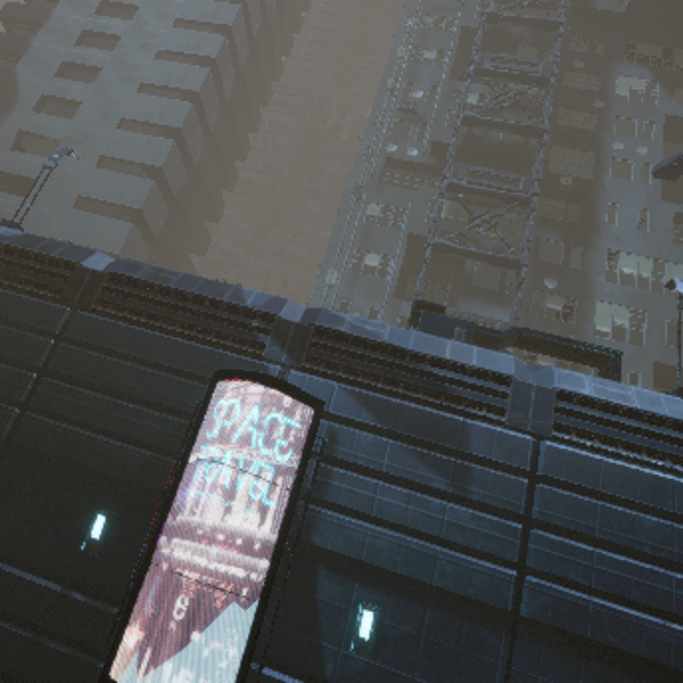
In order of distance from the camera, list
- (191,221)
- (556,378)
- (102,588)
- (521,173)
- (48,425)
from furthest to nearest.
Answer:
(191,221), (521,173), (556,378), (48,425), (102,588)

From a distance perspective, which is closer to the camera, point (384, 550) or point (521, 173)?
point (384, 550)

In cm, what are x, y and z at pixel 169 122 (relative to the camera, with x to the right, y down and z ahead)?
(-1048, -1337, 3617)

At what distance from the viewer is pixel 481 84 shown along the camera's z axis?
127ft

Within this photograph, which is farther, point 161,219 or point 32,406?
point 161,219

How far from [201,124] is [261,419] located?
30.6m

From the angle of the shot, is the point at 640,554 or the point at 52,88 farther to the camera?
the point at 52,88

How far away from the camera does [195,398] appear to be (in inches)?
614

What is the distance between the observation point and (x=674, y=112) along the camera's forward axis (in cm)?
3601

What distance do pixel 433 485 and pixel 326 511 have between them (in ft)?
7.96

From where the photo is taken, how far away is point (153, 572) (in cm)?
1448

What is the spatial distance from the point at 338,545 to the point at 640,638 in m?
5.98

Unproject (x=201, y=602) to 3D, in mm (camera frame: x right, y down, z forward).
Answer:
(-3058, 5395, 14290)

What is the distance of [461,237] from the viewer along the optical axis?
31607 mm

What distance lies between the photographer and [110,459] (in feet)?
49.5

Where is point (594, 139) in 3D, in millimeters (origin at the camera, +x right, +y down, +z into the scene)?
(13905, -11385, 35395)

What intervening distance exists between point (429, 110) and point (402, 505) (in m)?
27.8

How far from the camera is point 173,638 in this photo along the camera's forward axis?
1386 cm

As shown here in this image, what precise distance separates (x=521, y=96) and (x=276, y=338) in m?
24.1

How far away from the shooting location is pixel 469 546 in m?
14.5

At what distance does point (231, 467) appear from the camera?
45.2 ft

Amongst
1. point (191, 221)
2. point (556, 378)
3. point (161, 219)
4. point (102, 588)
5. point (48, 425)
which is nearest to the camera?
point (102, 588)

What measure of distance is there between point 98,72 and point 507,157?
86.7 feet
